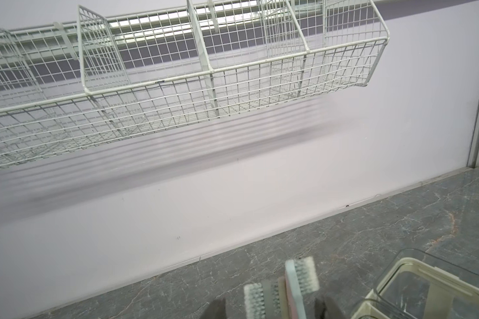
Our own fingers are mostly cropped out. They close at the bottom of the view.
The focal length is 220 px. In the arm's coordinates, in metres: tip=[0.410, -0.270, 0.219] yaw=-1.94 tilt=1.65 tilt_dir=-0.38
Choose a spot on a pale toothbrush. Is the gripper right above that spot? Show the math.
Pale toothbrush: pixel (299, 312)
Going straight down, the gripper lands: below the image
Offset right in the image ≈ 0.013 m
Offset up in the image ≈ -0.005 m, ignoring height (the point only appears above the landing spot because of the viewpoint)
Image right, in the arm's axes = (cos(yaw), sin(yaw)) = (cos(-1.94), sin(-1.94)) = (-0.361, -0.933)
Image up, in the arm's axes = (-sin(yaw), cos(yaw)) = (0.933, -0.361)
Move = offset right * image right + offset up * image up = 0.013 * (-0.361, -0.933) + (-0.005) * (0.933, -0.361) = (-0.009, -0.010) m
New position = tip + move = (0.410, -0.270) + (-0.009, -0.010) = (0.401, -0.280) m
Length of the move = sqrt((-0.009)^2 + (-0.010)^2) = 0.013 m
Lined up (within 0.02 m)? 0.013 < 0.02, so yes
